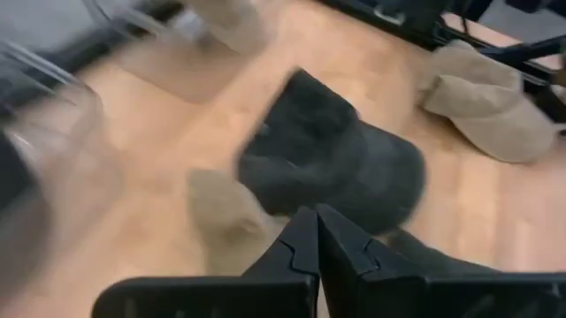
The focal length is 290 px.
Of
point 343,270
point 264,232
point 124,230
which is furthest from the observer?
point 124,230

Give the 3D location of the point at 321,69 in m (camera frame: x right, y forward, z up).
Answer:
(0.055, 0.437, 0.142)

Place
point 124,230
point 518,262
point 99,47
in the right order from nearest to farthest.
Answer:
point 124,230 → point 518,262 → point 99,47

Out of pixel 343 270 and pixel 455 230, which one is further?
pixel 455 230

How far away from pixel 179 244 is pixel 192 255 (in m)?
0.02

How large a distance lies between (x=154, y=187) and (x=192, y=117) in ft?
0.33

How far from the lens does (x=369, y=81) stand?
43.9cm

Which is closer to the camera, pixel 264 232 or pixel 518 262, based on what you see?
pixel 264 232

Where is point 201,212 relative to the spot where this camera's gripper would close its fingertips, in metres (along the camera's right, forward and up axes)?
(-0.079, 0.124, -0.022)

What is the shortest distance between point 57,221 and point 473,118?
0.49 meters

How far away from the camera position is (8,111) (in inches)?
11.90

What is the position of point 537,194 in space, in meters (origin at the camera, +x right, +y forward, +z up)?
(0.331, 0.373, -0.043)

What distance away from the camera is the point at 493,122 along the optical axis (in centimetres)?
37.8

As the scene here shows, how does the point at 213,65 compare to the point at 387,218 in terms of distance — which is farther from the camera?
the point at 213,65

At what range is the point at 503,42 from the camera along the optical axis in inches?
21.70

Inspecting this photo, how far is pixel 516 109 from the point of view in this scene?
37.9cm

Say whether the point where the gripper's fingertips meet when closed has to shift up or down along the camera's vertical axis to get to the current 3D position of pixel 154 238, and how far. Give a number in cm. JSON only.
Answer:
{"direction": "down", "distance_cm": 5.2}

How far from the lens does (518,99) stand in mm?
379

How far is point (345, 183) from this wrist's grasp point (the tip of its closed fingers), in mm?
190

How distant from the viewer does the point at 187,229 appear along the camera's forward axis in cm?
27.6

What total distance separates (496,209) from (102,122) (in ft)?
1.57

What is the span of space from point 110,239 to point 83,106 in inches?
6.69

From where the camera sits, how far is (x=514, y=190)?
0.37 m

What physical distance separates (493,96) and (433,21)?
208mm

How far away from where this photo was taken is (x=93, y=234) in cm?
25.9

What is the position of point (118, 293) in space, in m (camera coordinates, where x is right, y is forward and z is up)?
(-0.021, 0.036, -0.017)

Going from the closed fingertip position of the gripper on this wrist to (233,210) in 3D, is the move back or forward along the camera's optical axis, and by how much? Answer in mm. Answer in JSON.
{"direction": "forward", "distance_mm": 109}
